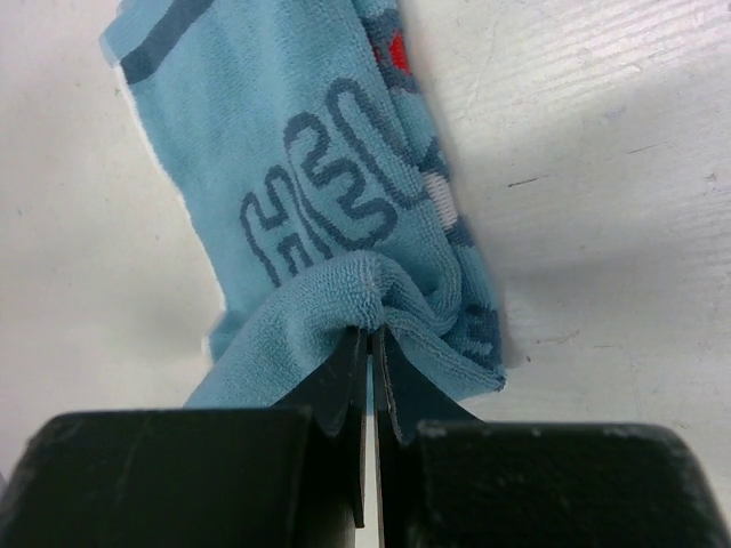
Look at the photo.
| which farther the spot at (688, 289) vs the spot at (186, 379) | the spot at (186, 379) |
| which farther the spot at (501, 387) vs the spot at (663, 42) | the spot at (501, 387) |
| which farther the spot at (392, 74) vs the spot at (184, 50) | the spot at (184, 50) |
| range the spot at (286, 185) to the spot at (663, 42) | 13 cm |
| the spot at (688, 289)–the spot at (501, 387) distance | 7 cm |
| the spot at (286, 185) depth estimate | 18 cm |
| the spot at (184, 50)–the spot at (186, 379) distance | 19 cm |
